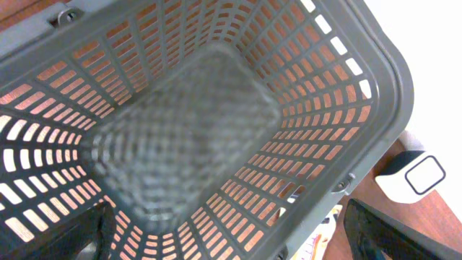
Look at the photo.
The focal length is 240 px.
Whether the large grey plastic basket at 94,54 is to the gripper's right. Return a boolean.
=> false
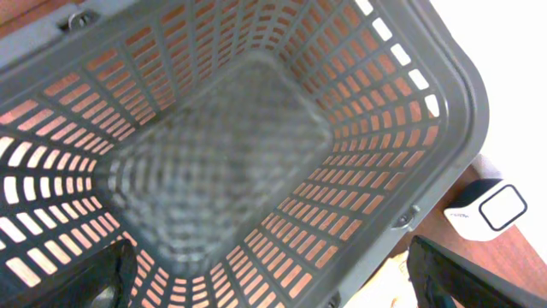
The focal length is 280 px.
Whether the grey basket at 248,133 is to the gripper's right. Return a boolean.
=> false
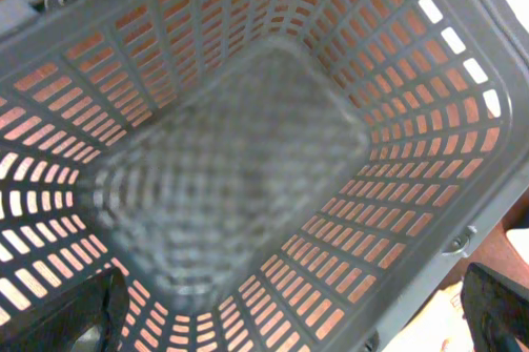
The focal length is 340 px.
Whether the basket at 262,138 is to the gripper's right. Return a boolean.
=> false
